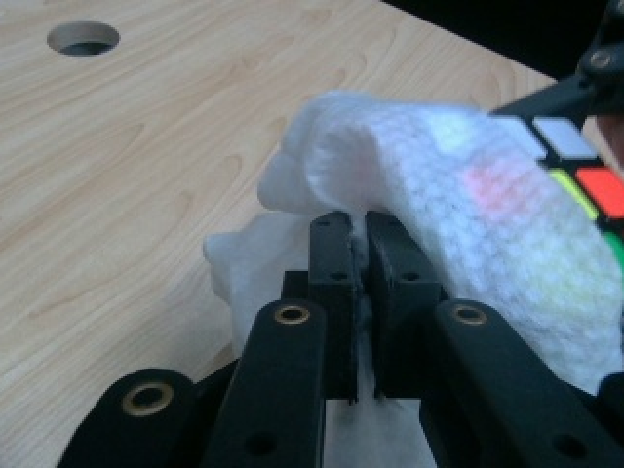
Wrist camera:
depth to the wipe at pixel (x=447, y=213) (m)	0.08
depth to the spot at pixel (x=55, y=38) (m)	0.32
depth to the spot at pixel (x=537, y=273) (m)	0.08
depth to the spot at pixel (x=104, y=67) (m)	0.30
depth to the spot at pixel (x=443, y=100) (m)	0.34
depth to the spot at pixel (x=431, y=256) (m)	0.08
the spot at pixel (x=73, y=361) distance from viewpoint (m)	0.18
